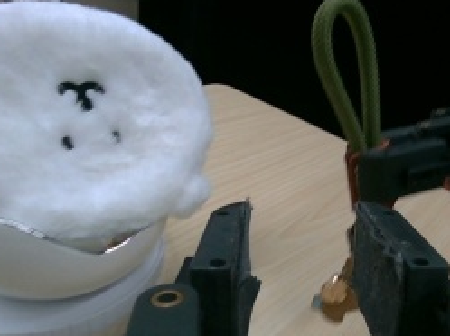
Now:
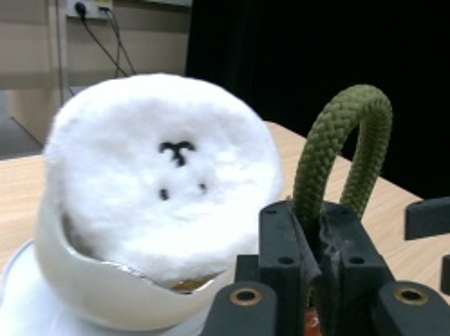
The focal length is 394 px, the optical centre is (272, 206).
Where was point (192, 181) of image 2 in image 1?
[102, 128]
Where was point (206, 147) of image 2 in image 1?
[118, 88]
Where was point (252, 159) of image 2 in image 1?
[174, 104]
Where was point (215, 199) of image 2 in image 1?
[132, 148]
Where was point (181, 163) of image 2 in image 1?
[87, 107]
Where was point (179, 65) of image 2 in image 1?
hidden
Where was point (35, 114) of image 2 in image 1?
out of view
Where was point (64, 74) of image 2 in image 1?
hidden
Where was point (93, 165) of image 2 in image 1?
out of view
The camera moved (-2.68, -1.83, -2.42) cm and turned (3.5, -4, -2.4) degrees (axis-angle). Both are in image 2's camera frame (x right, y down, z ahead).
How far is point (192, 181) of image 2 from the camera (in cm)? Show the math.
Same point in image 1: (102, 128)
Lens distortion: small
Corrected for the turn = (102, 128) rotated by (-3.5, 4, 2.4) degrees = (138, 148)
Shift in x = 138 - 192 = -54 px
Pixels from centre = 138 - 272 = -134 px
Depth = (focal length · move right - pixels from centre · move ahead) / shift = (394 · (-2.68) - (-134) · (-2.42)) / (-54) = (-1055.92 - 324.28) / (-54) = -1380.2 / (-54) = 25.6 cm
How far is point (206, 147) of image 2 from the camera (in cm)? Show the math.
Same point in image 1: (118, 88)
Lens distortion: small
Corrected for the turn = (118, 88) rotated by (-3.5, 4, 2.4) degrees = (155, 111)
Shift in x = 155 - 206 = -51 px
Pixels from centre = 155 - 272 = -117 px
Depth = (focal length · move right - pixels from centre · move ahead) / shift = (394 · (-2.68) - (-117) · (-2.42)) / (-51) = (-1055.92 - 283.14) / (-51) = -1339.06 / (-51) = 26.3 cm
